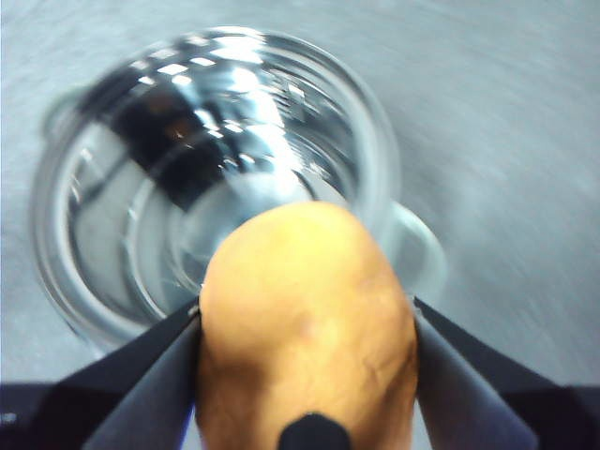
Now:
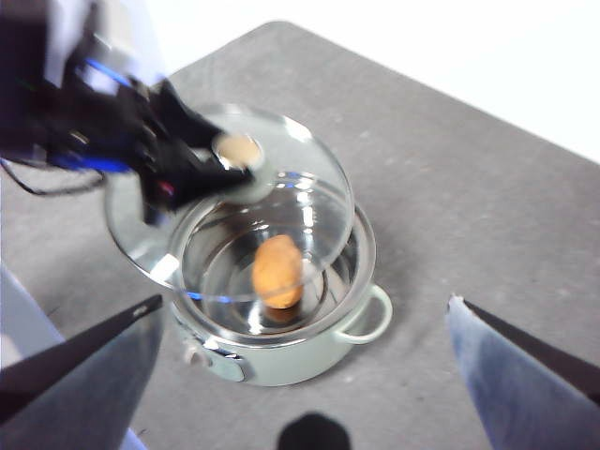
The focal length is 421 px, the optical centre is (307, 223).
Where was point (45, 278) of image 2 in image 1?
out of view
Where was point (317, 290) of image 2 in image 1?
hidden
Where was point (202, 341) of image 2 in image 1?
hidden
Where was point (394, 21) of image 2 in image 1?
out of view
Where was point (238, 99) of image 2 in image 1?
out of view
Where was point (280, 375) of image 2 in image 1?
hidden
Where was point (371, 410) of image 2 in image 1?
hidden
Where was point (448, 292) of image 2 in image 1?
[505, 186]
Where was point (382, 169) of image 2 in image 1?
[377, 16]
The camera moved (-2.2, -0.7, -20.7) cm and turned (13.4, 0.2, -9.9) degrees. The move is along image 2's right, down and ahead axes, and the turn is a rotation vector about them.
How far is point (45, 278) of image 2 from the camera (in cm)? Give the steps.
Match in image 1: out of view, so can't triangulate
Estimated depth ≈ 61.7 cm
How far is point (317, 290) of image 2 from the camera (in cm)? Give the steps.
Match in image 1: hidden, so can't triangulate
Estimated depth ≈ 56.1 cm
